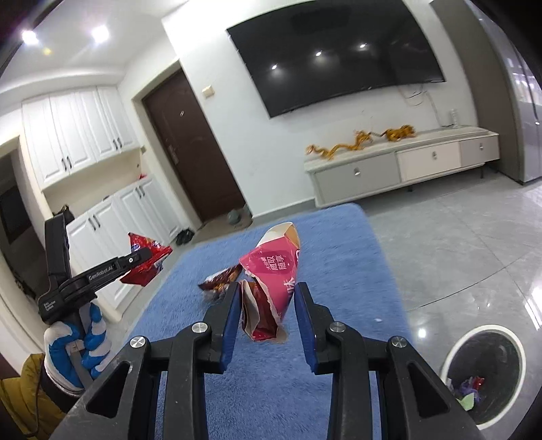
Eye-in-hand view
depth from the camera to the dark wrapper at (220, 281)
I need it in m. I'd say 0.411 m.
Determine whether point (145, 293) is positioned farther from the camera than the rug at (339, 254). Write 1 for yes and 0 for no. 1
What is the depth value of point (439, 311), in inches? It's 21.3 in away.
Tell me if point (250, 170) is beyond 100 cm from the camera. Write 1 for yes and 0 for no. 1
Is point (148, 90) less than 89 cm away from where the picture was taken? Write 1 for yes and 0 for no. 0
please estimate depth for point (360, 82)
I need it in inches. Close to 41.7 in.
